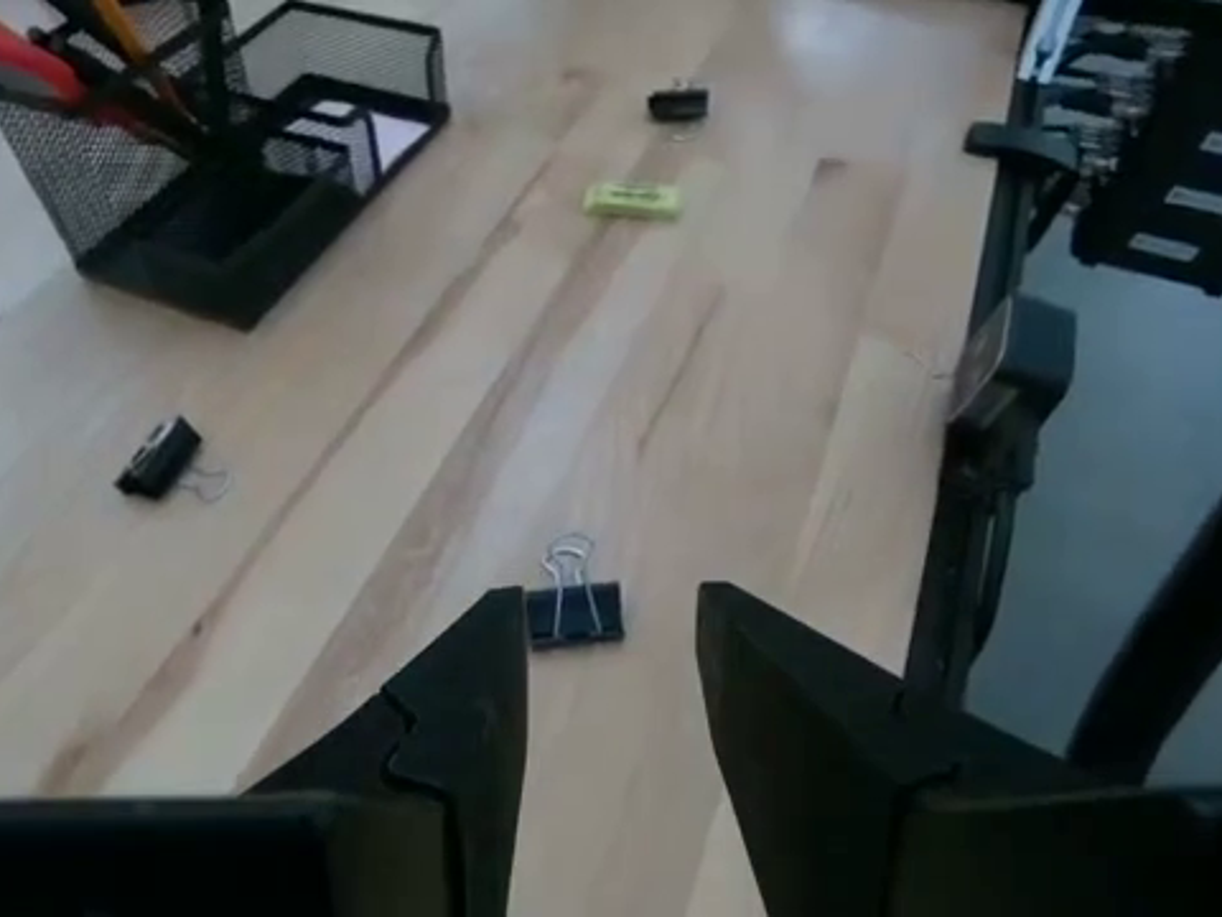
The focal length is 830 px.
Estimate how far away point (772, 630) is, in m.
0.088
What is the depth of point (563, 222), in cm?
43.0
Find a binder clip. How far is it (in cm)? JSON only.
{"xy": [576, 610], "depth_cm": 28.7}
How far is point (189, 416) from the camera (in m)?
0.353
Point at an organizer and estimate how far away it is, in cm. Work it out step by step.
Position in the image: (202, 227)
Edge pixels: (59, 231), (440, 40)
Span in pixels = √((440 - 59)² + (231 - 40)²) = 426 px
True span ≈ 22.5 cm
Distance from the camera = focal length × true span / span in pixels = 830 × 22.5 / 426 = 43.8 cm
